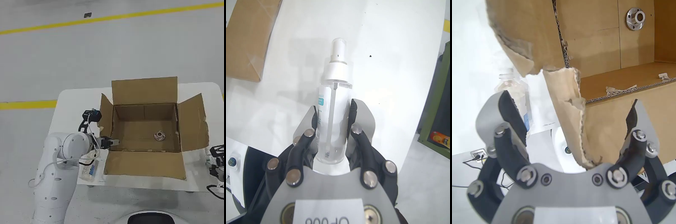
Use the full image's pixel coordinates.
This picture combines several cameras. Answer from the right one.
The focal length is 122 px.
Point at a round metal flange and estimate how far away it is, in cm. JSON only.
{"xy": [635, 19], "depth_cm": 29.9}
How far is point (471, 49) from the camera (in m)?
0.26
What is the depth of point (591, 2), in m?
0.28
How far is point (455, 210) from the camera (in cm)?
104.5
